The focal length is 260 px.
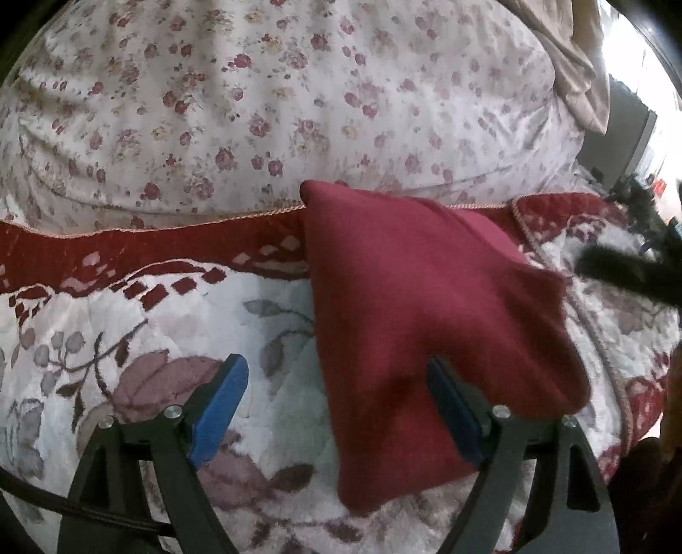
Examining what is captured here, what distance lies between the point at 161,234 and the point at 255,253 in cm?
15.3

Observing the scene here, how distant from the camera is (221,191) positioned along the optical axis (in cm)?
30.1

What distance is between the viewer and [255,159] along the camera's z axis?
0.294 m

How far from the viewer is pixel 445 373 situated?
0.096 meters

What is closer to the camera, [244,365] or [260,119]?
[244,365]

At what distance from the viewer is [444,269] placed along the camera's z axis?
16.2 cm

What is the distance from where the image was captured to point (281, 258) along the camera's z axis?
26.2 centimetres

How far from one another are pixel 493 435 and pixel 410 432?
0.152ft

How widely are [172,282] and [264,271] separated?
0.093 meters

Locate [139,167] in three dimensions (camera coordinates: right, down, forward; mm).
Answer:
(-265, -158, 249)

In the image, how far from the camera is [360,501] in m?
0.095

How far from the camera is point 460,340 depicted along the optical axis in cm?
12.4

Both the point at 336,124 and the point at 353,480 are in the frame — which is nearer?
the point at 353,480

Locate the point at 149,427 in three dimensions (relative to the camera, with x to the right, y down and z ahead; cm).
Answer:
(-5.9, 4.5, 5.8)

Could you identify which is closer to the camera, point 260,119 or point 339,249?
point 339,249

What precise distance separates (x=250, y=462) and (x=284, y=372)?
6.7 centimetres

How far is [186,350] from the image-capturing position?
6.66 inches

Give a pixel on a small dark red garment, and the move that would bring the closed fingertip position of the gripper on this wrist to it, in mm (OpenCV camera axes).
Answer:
[417, 324], offset (42, -15, 1)
